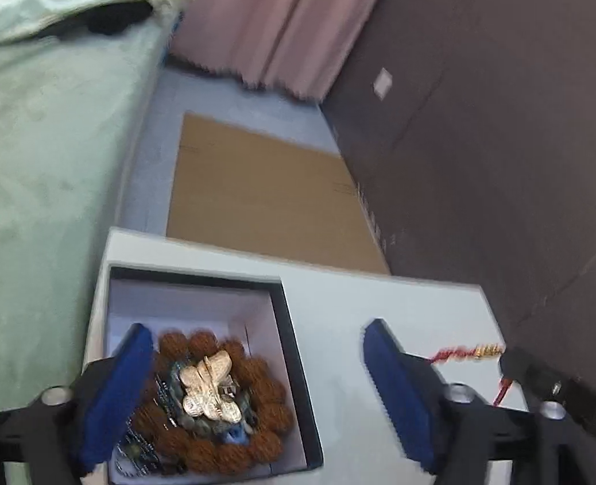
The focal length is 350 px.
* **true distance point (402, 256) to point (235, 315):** 94.4 cm.
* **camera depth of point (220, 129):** 125.9 cm.
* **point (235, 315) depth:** 23.9 cm.
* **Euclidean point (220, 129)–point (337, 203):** 51.8 cm.
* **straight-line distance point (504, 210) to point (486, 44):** 51.5 cm.
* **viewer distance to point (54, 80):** 34.5 cm.
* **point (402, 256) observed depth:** 110.4 cm.
